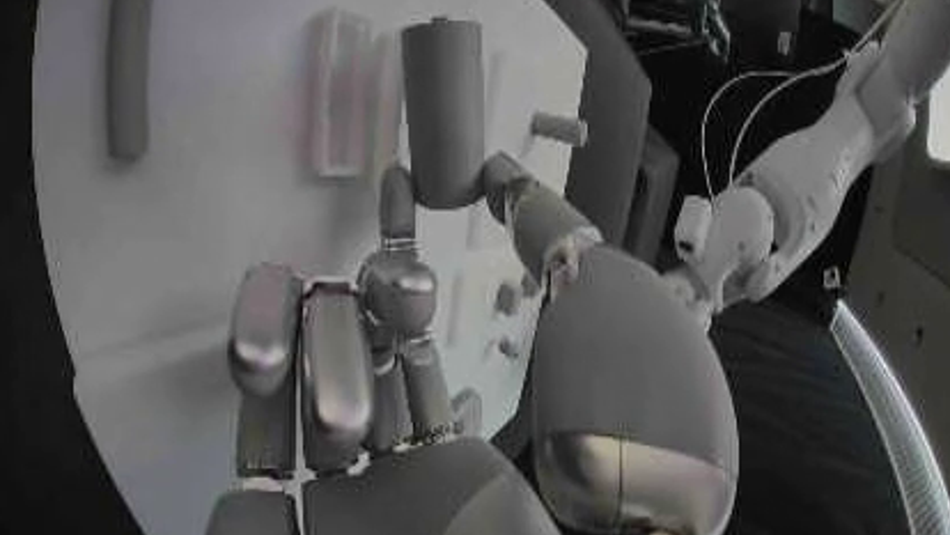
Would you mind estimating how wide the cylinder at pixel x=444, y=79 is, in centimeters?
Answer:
3.1 centimeters
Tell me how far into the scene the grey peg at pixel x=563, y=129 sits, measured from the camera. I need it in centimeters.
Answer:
21.3 centimeters
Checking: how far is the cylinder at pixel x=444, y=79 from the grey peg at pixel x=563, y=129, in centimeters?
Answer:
13.6 centimeters
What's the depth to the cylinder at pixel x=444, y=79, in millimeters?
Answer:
108 millimeters
